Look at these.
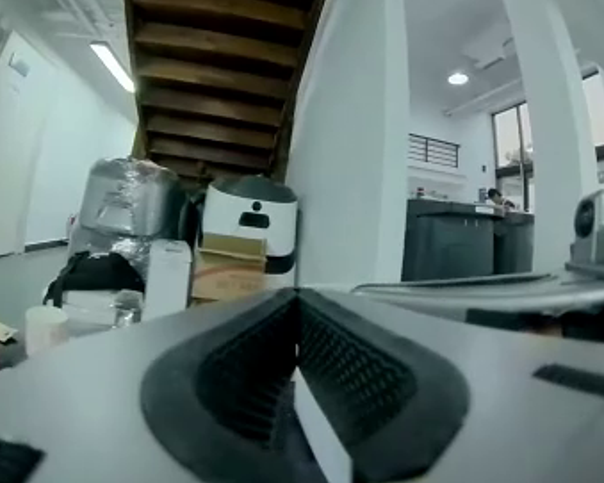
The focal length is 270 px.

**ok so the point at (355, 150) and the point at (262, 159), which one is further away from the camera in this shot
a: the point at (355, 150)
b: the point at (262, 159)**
b

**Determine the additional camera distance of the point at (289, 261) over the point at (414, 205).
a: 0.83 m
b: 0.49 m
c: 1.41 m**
b

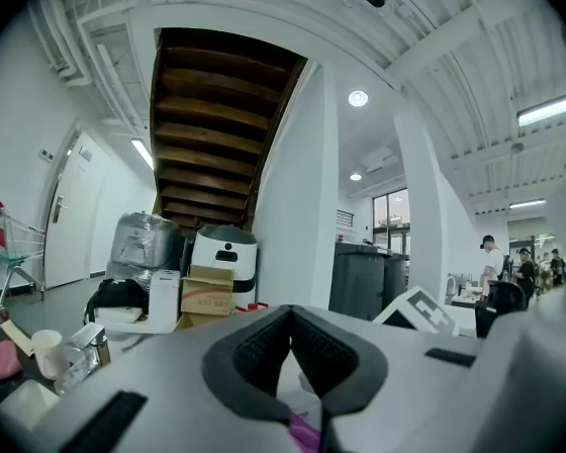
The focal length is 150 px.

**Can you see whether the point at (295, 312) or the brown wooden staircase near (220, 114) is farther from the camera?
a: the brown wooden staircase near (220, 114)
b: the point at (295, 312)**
a

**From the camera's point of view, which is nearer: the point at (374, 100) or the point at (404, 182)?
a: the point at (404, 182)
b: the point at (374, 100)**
b

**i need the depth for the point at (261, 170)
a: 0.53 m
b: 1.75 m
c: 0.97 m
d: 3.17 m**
b

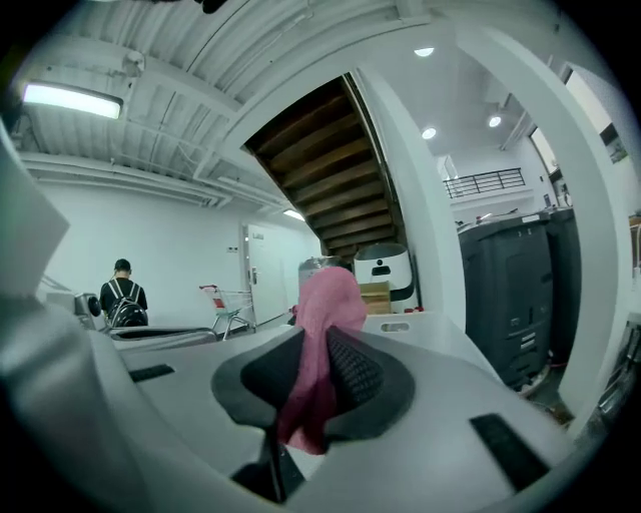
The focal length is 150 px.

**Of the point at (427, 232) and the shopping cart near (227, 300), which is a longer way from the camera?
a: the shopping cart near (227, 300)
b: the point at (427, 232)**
a

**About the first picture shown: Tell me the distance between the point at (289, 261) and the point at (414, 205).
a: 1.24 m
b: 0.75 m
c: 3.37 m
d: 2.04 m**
b

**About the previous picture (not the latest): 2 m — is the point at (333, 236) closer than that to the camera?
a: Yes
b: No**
a

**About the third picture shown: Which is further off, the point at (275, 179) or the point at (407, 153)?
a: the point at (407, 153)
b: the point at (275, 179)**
b

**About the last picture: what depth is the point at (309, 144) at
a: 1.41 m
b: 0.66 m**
a

